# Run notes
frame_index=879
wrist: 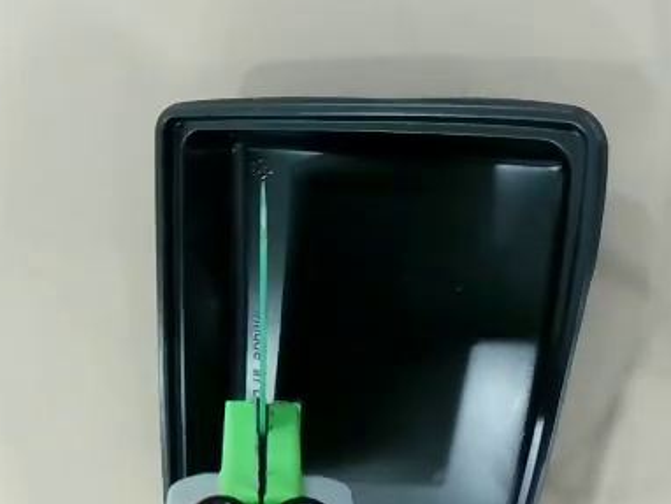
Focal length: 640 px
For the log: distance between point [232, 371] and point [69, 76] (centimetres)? 15.7
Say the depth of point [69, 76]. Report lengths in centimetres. 26.6
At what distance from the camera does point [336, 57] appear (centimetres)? 20.2
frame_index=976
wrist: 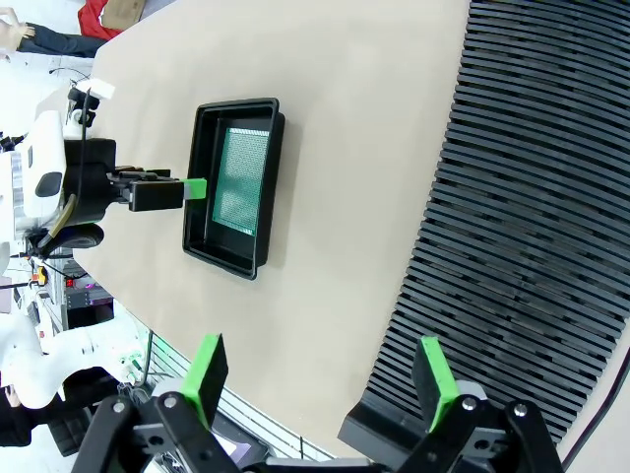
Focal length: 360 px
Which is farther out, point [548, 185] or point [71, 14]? point [71, 14]
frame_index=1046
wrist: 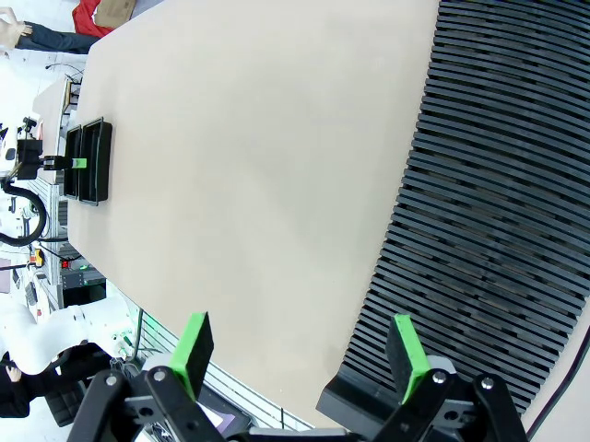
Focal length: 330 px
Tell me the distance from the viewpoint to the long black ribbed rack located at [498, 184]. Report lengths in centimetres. 21.6
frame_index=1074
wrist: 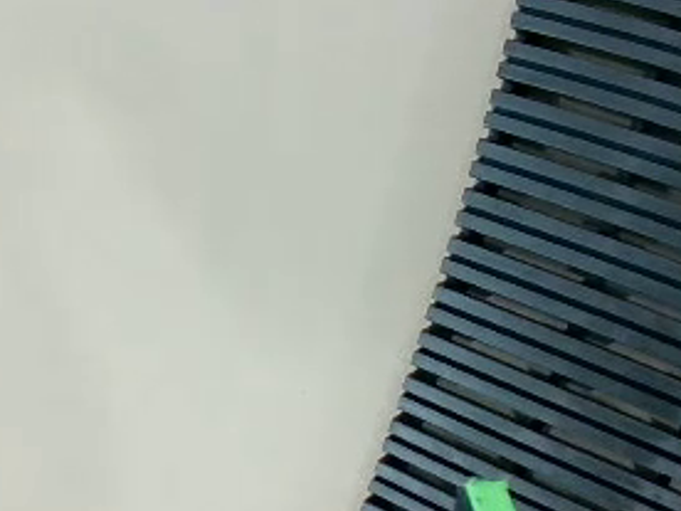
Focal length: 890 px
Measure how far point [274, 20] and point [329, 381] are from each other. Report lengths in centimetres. 13.7
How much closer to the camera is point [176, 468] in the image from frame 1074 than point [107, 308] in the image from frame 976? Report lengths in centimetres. 195.1
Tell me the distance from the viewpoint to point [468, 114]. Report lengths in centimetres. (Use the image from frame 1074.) 29.7
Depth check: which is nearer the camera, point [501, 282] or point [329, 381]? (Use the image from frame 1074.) point [501, 282]
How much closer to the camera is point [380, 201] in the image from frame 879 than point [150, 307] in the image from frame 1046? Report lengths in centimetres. 34.8
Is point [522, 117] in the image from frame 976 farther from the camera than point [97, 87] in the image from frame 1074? no
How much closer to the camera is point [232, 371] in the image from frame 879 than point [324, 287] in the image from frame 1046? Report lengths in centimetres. 10.2
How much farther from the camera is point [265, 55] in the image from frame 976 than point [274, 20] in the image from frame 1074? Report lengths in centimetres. 4.9
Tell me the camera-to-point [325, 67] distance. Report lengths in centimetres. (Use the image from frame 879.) 20.4
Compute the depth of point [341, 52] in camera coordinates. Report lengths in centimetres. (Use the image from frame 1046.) 30.5
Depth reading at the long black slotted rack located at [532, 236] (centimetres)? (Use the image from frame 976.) 21.8
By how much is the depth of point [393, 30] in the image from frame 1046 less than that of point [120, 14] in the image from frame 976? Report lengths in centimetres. 187.9
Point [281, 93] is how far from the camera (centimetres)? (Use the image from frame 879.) 21.4
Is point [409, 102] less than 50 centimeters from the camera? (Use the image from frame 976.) yes
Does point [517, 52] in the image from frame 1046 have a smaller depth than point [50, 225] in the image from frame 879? yes
